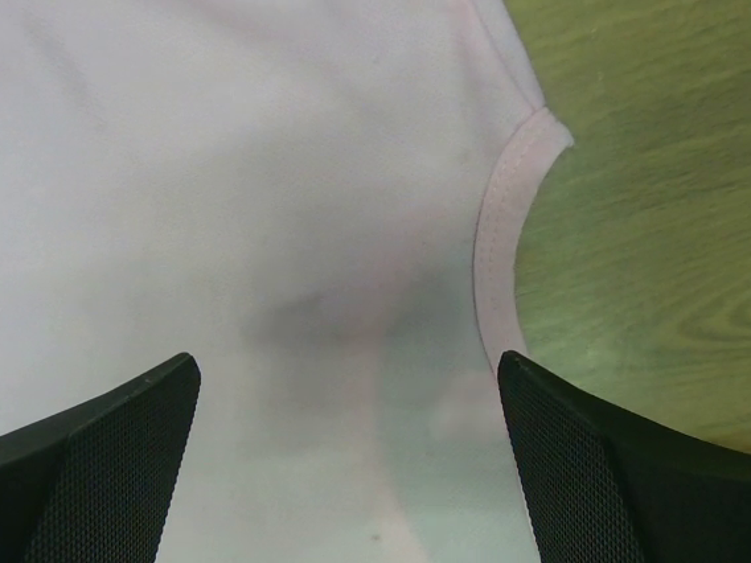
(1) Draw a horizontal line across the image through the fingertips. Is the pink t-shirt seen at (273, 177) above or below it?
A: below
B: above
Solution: B
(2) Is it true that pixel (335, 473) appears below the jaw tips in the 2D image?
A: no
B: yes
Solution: B
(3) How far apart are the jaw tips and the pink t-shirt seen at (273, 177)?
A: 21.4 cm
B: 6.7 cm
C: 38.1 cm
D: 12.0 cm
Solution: B
